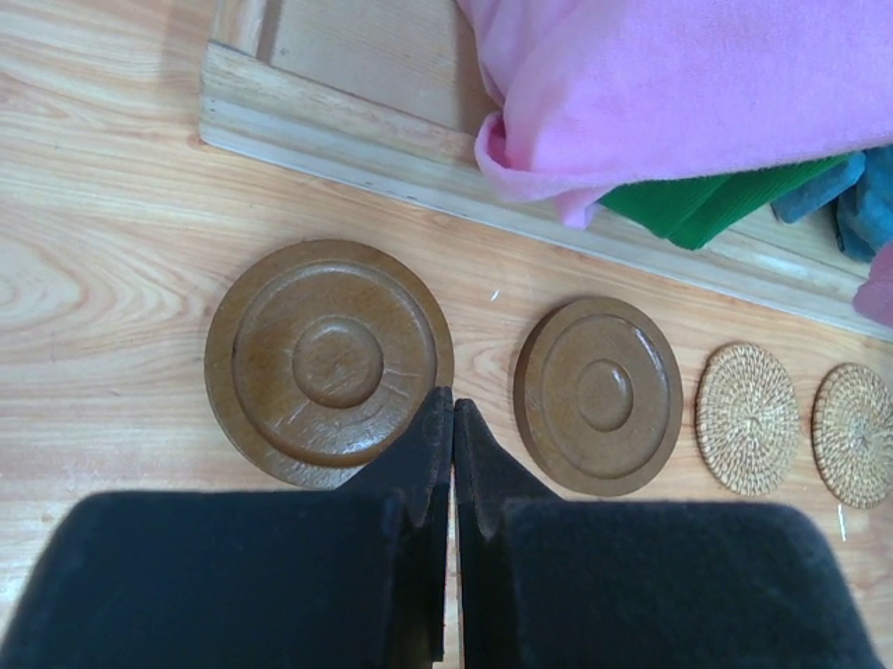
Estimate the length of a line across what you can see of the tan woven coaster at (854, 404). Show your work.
Physical size ≈ 10.4 cm
Opposite edges: (852, 364), (852, 505)
Size in pixels = 505 - 364 = 141 px
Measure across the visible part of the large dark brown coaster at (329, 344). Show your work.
Physical size ≈ 10.6 cm
Opposite edges: (233, 443), (406, 269)
Size in pixels = √((406 - 233)² + (443 - 269)²) = 245 px
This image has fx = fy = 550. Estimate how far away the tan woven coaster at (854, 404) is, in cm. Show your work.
Depth = focal length × physical size / size in pixels = 550 × 10.4 / 141 = 40.6 cm
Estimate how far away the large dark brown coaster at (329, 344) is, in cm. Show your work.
Depth = focal length × physical size / size in pixels = 550 × 10.6 / 245 = 23.8 cm
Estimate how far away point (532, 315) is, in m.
0.30
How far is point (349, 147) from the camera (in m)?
0.22
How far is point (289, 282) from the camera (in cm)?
23.2
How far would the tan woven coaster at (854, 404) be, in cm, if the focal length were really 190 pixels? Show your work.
Depth = focal length × physical size / size in pixels = 190 × 10.4 / 141 = 14.0 cm
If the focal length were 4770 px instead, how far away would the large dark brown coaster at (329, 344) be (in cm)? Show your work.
Depth = focal length × physical size / size in pixels = 4770 × 10.6 / 245 = 206.4 cm
